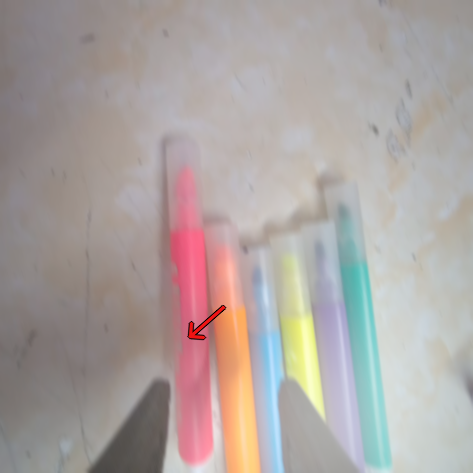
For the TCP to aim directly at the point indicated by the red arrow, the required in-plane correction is 0.013m to the left and 0.001m up.
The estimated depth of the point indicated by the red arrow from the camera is 0.116m.
